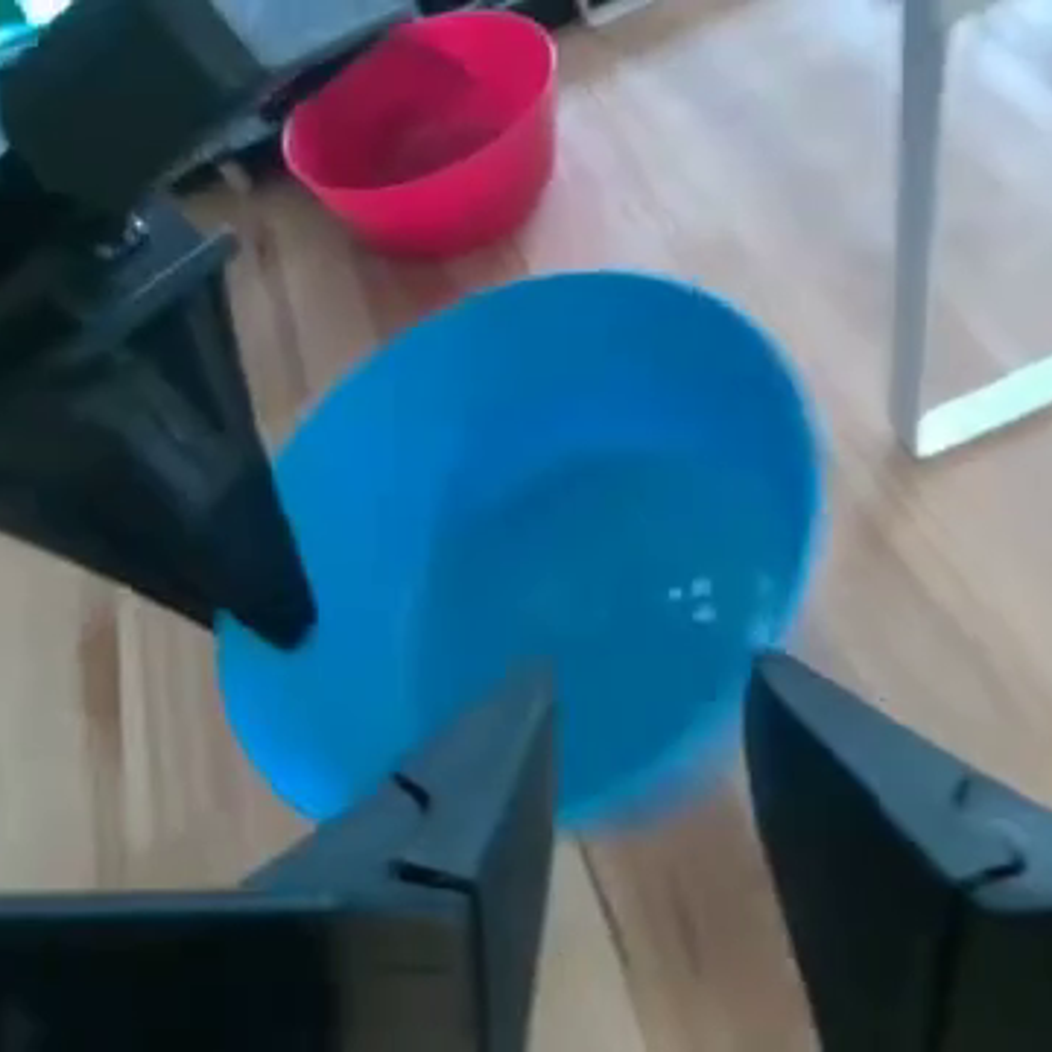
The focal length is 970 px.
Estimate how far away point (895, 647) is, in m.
0.266
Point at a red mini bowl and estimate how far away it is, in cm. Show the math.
Position in the image: (419, 141)
Edges: (284, 134), (553, 134)
Span in the image = 553 − 284 = 269 px
True span ≈ 11.5 cm
Distance = focal length × true span / span in the image = 970 × 11.5 / 269 = 41.5 cm
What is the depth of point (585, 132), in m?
0.428
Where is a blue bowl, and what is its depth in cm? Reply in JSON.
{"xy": [547, 471], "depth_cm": 19.6}
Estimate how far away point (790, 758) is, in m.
0.090
